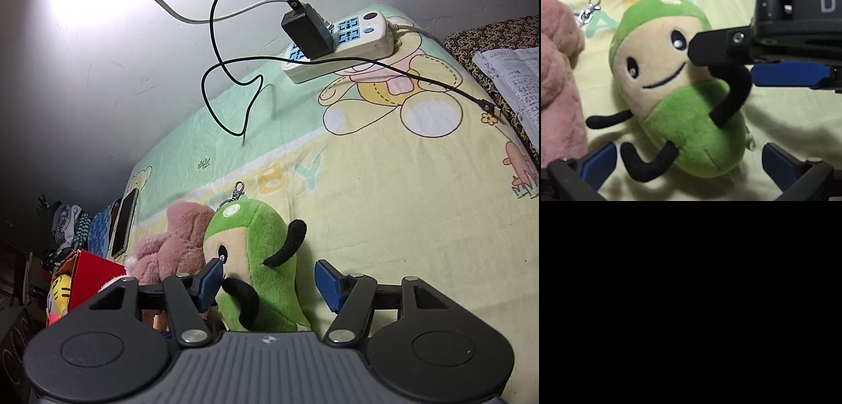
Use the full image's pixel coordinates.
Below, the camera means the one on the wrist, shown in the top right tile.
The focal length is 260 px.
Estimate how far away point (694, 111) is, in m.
0.143
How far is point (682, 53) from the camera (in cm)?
15.0
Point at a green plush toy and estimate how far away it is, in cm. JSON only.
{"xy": [684, 101], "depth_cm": 14.4}
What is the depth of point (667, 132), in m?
0.147
